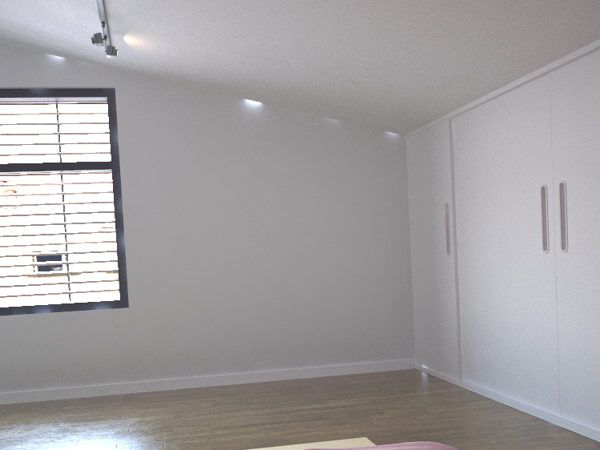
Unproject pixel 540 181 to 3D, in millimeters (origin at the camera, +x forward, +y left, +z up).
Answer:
(3640, -1216, 218)

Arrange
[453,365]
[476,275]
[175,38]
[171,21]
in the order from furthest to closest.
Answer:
[453,365], [476,275], [175,38], [171,21]

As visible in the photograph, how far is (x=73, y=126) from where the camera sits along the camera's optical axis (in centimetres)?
507

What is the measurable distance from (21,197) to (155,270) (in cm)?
106

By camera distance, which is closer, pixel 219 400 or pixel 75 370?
pixel 219 400

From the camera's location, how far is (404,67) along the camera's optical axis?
3907 mm

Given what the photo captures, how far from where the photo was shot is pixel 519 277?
385 cm

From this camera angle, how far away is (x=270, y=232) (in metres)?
5.15

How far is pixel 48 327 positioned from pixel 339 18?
289 centimetres

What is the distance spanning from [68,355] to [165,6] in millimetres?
2487

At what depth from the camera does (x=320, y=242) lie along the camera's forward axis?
17.1ft

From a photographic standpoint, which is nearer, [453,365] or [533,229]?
[533,229]

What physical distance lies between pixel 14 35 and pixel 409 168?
9.29 ft

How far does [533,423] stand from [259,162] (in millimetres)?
2646

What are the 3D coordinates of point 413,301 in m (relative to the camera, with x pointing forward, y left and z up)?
(5.34, -0.86, -0.58)

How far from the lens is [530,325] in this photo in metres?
3.75

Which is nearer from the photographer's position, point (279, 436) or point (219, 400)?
point (279, 436)

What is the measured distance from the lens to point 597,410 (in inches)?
125

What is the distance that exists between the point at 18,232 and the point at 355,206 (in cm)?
241

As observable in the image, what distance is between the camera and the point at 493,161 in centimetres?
412

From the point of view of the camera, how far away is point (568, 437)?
3226 millimetres

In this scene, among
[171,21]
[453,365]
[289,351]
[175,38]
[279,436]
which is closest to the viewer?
[279,436]

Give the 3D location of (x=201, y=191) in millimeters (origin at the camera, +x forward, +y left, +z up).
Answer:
(5064, 699, 232)
